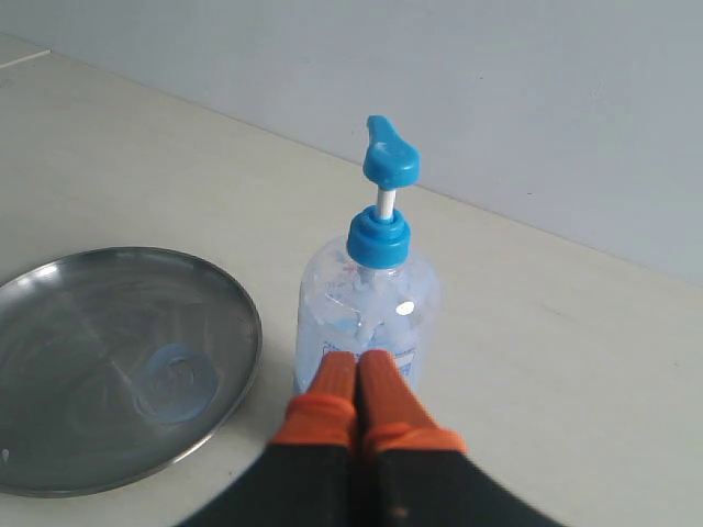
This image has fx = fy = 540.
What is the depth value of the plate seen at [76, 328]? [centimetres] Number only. 49.3
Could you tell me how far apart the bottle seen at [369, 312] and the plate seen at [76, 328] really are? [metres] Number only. 0.322
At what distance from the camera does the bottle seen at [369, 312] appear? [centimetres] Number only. 30.5
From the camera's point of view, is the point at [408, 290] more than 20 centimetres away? Yes
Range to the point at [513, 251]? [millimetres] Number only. 648
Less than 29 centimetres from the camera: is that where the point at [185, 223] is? No
